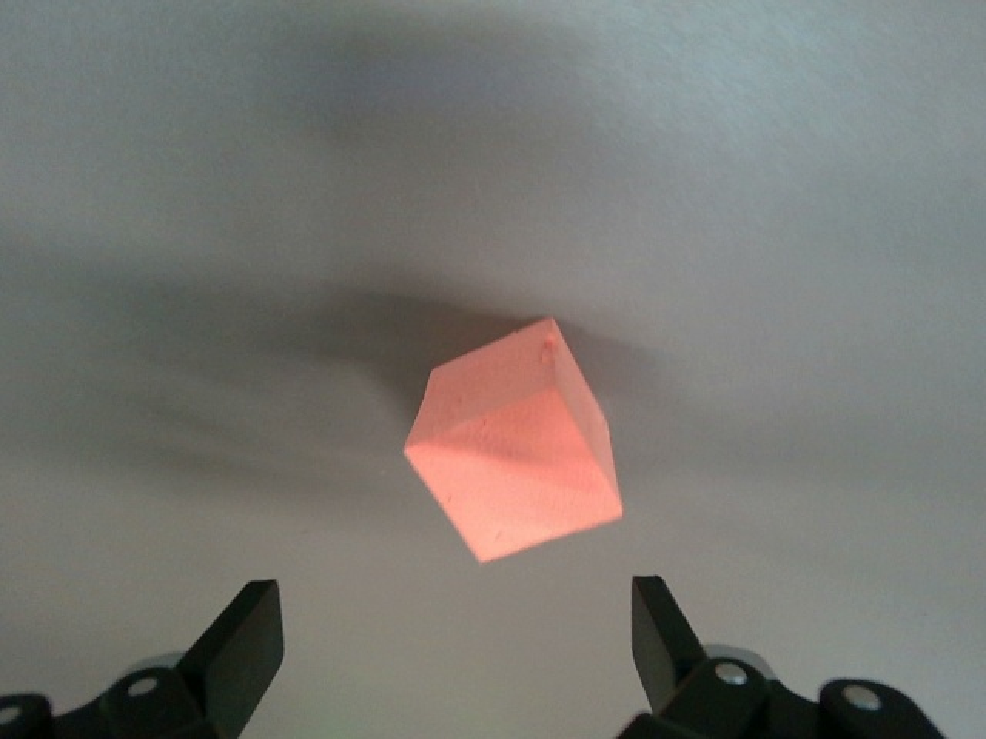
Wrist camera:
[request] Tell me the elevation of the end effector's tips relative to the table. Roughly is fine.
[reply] Roughly 0.11 metres.
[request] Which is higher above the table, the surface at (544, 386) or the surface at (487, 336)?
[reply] The surface at (544, 386).
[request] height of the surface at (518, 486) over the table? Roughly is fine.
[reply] Roughly 0.06 metres.
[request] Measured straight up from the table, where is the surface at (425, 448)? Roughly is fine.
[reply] Roughly 0.06 metres.
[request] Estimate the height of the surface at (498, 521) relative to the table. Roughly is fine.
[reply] Roughly 0.06 metres.
